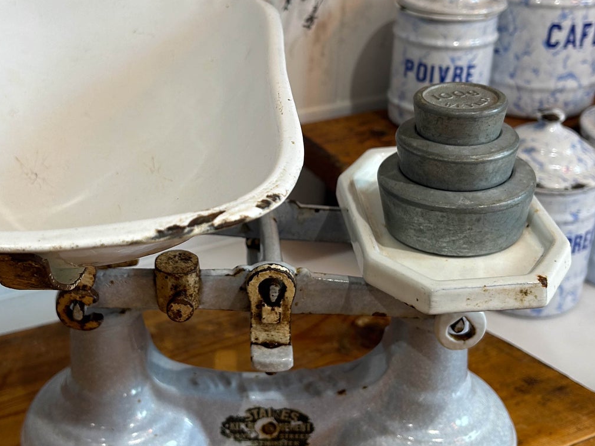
Planning a pinch grasp on the stacked metal weight at 457,174: how wide is it? A rough figure will do. Answer: 8 cm
Let me know the depth of the hexagonal white weighing plate. A rough figure will do. Answer: 58 cm
